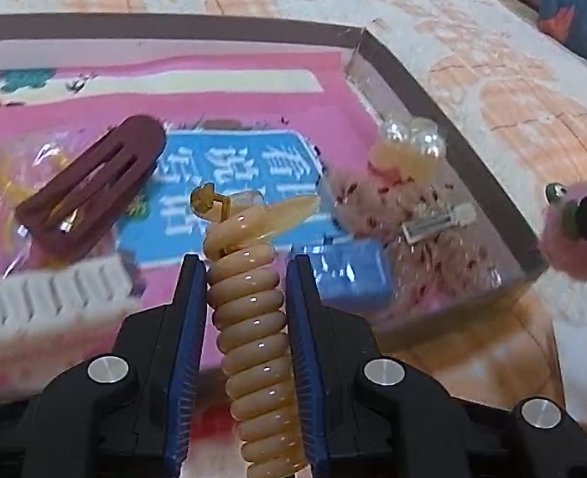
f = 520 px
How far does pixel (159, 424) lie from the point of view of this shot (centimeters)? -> 7.2 cm
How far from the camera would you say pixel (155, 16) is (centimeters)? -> 29.0 cm
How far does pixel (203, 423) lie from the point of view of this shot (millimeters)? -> 173 mm
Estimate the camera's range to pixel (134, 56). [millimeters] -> 302 mm
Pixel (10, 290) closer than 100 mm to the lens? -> nope
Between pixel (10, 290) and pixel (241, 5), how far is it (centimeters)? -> 32.8 cm
